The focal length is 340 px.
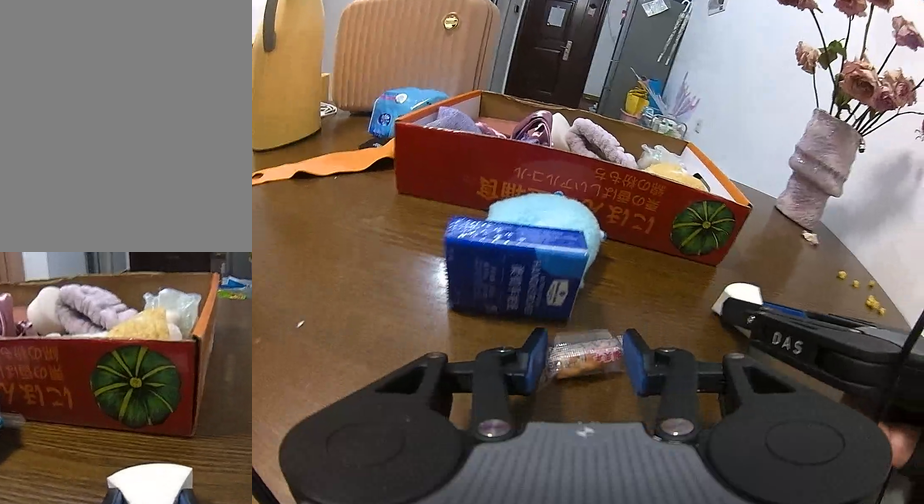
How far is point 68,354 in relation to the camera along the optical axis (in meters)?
0.213

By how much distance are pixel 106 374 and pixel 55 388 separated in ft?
0.136

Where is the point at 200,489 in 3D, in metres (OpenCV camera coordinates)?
(0.042, 0.062, 0.180)

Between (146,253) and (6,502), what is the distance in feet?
15.394

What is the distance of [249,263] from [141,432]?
9.391ft

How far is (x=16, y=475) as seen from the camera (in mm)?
203

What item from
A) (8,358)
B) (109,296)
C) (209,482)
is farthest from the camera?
(109,296)

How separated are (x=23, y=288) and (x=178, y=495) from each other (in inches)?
15.79

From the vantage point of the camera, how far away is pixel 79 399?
230 millimetres

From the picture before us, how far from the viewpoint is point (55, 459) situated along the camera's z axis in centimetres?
21.3

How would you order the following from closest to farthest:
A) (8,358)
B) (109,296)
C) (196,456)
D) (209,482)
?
1. (209,482)
2. (196,456)
3. (8,358)
4. (109,296)

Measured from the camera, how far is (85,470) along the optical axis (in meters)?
0.203

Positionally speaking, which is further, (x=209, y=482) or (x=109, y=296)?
(x=109, y=296)

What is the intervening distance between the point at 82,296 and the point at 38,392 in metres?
0.159

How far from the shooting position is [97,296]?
37.2 cm

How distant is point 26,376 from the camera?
233 millimetres

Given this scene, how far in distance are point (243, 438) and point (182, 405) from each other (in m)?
0.050

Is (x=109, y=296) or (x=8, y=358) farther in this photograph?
(x=109, y=296)

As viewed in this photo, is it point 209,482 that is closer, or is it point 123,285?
point 209,482

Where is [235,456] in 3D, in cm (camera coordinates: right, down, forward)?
(6.8, 4.8, 20.2)

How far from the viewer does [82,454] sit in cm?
21.6

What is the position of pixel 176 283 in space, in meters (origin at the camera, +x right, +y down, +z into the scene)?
(0.058, -0.113, 0.392)

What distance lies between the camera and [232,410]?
249 mm
